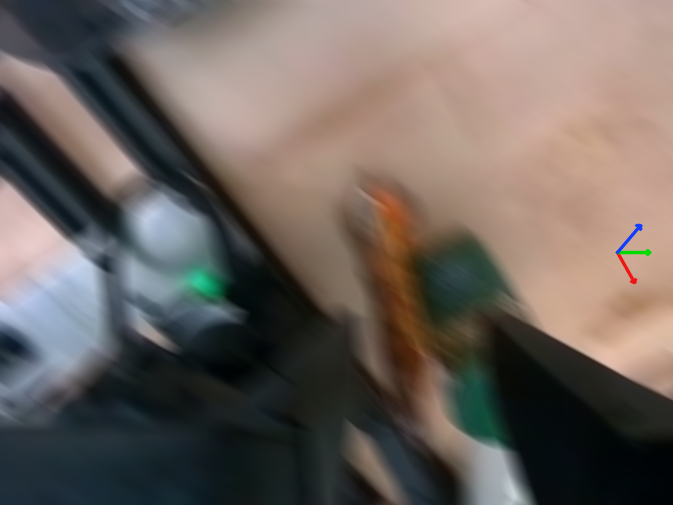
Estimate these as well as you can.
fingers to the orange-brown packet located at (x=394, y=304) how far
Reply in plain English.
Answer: Around 5 cm to the orange-brown packet located at (x=394, y=304).
